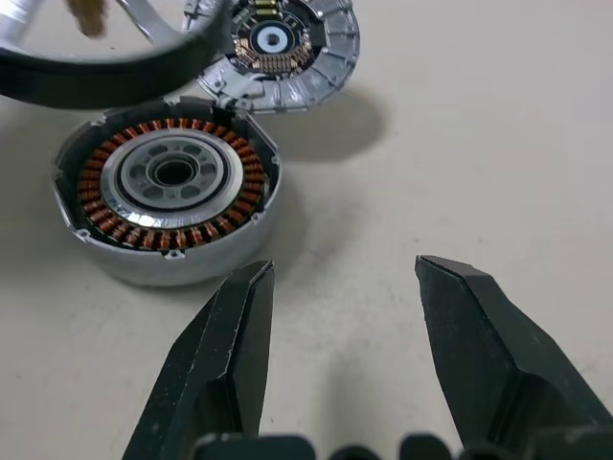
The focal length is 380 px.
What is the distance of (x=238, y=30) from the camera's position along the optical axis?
0.655ft

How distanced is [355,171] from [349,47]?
0.065 metres

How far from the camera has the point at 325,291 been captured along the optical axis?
0.535 feet

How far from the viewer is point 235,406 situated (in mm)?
65

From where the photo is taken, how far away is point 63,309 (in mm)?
144

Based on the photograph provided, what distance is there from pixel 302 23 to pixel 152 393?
20.1 centimetres

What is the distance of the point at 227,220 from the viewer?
0.504ft

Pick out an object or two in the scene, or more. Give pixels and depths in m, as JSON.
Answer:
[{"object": "housing", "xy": [170, 187], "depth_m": 0.158}]

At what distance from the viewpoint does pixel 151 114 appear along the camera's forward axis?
0.181 meters

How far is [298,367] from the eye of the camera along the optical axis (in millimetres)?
142

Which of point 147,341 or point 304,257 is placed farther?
point 304,257

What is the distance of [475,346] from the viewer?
0.073 metres

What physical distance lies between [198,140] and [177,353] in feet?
0.419

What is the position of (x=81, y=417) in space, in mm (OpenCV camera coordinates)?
(-73, 62, 123)

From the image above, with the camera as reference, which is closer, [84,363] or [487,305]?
[487,305]

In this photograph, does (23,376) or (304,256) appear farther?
(304,256)

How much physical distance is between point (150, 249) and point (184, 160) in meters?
0.047

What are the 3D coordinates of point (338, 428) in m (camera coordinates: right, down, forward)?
(0.013, 0.069, 0.132)
